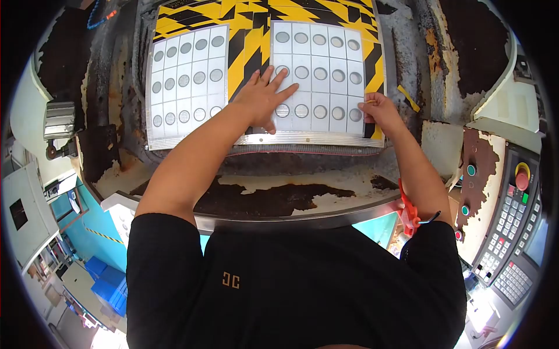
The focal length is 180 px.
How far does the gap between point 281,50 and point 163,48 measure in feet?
1.087

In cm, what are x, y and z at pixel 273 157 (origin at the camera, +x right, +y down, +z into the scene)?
(-2.0, -6.7, 63.6)

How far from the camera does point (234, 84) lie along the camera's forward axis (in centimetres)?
38.4

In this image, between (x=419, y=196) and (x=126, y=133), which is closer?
(x=419, y=196)

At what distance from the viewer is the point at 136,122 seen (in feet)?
1.828

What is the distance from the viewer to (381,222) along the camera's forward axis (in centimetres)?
141.7

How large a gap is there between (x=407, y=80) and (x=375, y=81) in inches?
14.06

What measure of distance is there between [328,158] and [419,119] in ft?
1.474

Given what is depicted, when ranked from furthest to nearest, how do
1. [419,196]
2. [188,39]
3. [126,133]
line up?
[126,133], [188,39], [419,196]

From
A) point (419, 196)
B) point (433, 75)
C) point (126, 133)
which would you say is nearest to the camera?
point (419, 196)

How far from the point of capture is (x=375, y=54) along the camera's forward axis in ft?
1.164

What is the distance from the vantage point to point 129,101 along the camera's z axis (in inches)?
20.55

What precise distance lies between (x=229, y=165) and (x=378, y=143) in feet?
1.669

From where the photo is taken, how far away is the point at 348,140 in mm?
438

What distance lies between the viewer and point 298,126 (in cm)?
42.3

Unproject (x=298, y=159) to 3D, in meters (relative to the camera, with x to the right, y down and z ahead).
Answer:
(0.069, -0.061, 0.643)

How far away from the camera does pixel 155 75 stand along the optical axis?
0.351 meters

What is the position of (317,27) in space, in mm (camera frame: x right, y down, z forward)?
(97, -378, 333)

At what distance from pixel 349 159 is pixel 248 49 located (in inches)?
20.03

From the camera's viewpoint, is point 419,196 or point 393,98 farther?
point 393,98

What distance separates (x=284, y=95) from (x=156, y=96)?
351mm

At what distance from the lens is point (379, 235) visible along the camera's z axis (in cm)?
147.1

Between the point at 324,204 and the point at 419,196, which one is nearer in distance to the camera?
the point at 419,196
